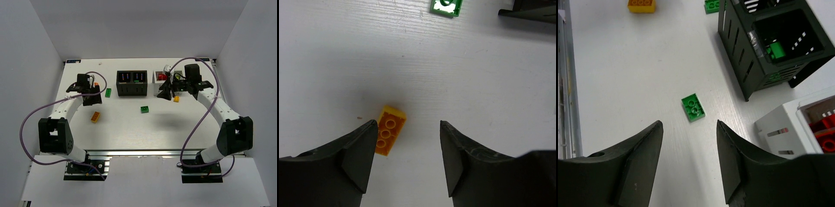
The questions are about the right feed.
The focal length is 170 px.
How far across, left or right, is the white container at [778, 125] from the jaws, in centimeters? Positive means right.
+12

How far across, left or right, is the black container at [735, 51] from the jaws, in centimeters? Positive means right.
+8

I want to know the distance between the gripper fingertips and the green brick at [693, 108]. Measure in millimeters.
186

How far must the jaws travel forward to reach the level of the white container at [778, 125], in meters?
0.05

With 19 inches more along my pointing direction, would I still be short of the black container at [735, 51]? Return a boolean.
False

